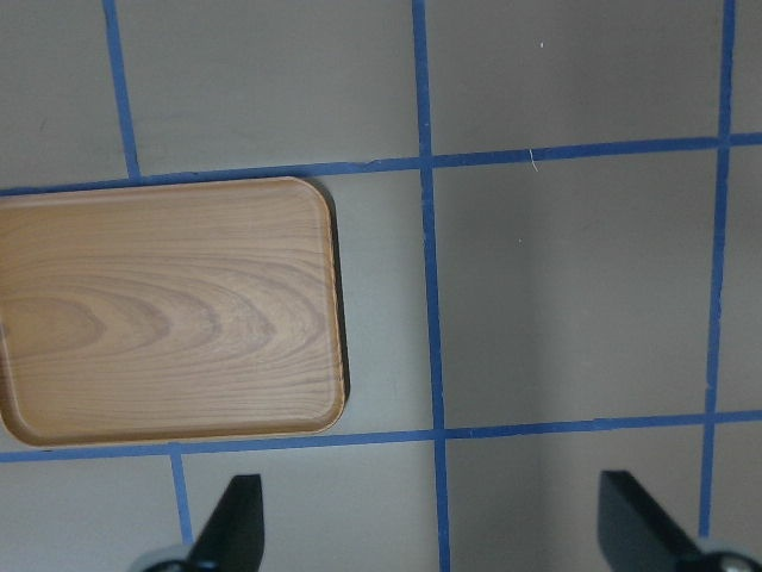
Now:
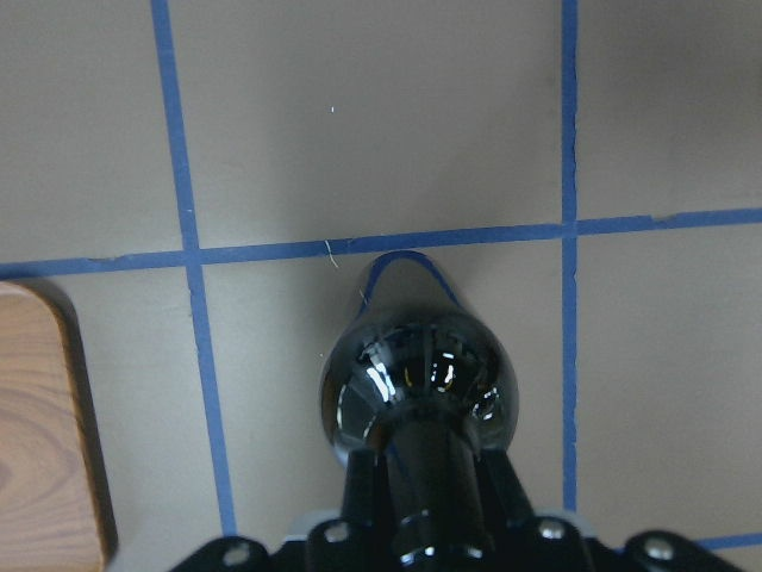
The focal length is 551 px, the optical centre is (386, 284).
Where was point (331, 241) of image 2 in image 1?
[533, 150]
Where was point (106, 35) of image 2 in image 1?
out of view
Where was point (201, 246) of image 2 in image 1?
[433, 153]
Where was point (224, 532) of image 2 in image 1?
[432, 386]
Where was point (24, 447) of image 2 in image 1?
[287, 310]
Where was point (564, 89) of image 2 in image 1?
[725, 28]
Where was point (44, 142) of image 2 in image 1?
[322, 72]
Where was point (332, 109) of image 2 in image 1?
[541, 44]
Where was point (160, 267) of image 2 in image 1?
[400, 169]
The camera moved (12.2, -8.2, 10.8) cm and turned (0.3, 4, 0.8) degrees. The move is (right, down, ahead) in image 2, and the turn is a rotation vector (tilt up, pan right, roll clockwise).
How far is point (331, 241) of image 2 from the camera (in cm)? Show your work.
Match in image 1: (533, 150)
Lens distortion: small
With the camera's turn undone = (533, 150) rotated by (-0.3, -4, -0.8) degrees = (491, 153)
Parallax in x = 491 - 331 = 160 px
Pixels from centre = 491 - 386 = 105 px
Depth = (focal length * move right - pixels from centre * move ahead) / parallax = (551 * 12.2 - 105 * 10.8) / 160 = (6722.2 - 1134) / 160 = 5588.2 / 160 = 34.9 cm
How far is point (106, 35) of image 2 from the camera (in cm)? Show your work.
Match in image 1: out of view, so can't triangulate
Depth ~ 32.2 cm
